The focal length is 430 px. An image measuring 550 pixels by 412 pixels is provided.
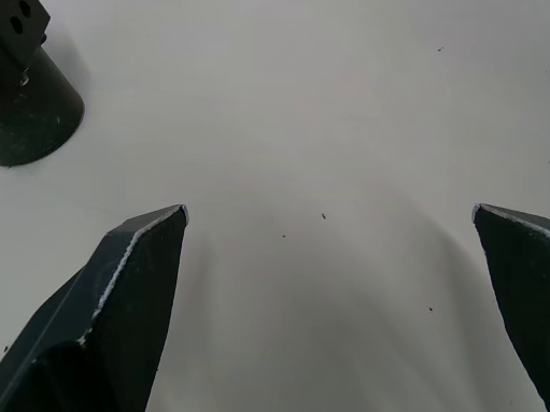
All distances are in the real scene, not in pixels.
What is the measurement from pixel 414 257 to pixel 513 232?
0.047 metres

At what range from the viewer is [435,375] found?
0.359 feet

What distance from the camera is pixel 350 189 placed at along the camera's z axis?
14.5 cm

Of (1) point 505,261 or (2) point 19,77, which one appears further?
(2) point 19,77

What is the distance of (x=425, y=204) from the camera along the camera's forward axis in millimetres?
136

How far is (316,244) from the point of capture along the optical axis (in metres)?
0.137

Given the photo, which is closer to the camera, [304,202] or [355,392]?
[355,392]

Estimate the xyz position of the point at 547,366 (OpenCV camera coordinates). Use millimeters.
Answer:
(47, 28, 72)

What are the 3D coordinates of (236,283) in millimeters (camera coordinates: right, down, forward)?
(-12, 24, 135)

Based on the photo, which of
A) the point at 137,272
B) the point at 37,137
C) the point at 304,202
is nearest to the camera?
the point at 137,272

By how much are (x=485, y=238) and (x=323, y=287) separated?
50mm

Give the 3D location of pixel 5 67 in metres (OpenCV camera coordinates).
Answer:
(-0.101, -0.052, 0.163)

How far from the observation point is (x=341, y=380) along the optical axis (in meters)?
0.114

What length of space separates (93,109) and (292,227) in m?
0.126

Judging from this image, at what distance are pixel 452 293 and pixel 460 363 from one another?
19mm

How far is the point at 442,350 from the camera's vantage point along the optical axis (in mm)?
112

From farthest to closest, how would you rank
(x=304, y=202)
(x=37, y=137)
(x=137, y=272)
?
(x=37, y=137), (x=304, y=202), (x=137, y=272)

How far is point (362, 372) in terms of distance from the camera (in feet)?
0.373

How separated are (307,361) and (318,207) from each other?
5.0cm

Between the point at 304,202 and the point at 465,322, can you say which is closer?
the point at 465,322

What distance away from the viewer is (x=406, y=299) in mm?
121

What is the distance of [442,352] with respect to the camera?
0.368 feet

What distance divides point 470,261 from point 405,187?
0.032 m
